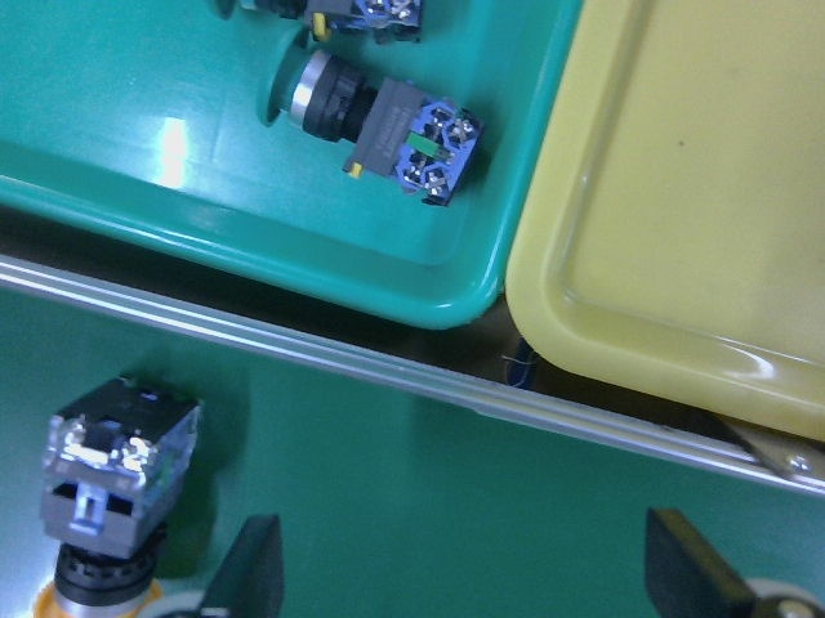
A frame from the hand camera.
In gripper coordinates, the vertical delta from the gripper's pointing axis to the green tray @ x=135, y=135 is 5 inches up.
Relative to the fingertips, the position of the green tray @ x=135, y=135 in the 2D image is higher.
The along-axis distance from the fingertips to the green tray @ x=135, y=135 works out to 4 inches.
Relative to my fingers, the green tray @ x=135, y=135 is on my left.
